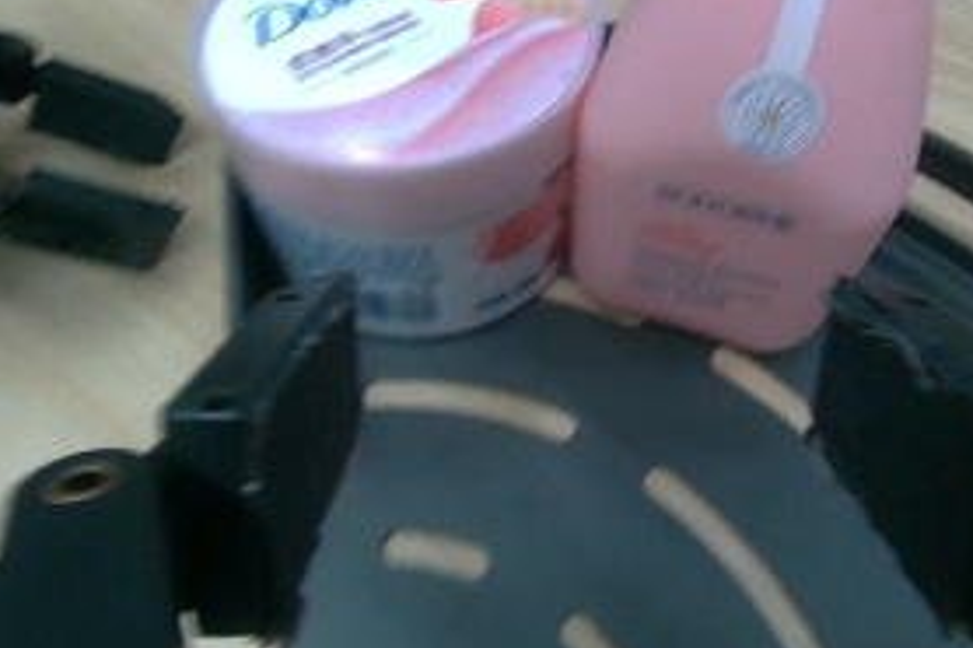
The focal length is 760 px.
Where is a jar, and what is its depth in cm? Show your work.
Pixel: (397, 99)
Edge pixels: (222, 122), (572, 122)
Size in pixels = 572 − 222 = 350 px
Real size ≈ 7.4 cm
Depth = focal length × real size ÷ size in pixels = 760 × 7.4 ÷ 350 = 16.1 cm
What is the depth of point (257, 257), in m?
0.195
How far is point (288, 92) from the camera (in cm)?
16.4
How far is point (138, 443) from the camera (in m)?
0.196
